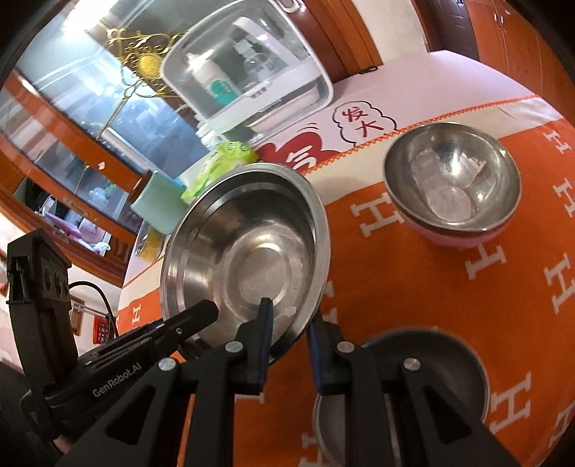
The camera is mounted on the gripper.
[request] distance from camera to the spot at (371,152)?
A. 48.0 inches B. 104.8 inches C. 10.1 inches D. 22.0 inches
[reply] C
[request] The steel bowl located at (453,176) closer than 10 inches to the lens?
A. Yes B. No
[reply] A
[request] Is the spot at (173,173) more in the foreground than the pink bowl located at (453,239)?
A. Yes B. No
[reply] B
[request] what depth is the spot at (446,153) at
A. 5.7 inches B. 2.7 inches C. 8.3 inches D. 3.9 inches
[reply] A
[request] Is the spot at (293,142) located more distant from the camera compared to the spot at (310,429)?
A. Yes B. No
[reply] A
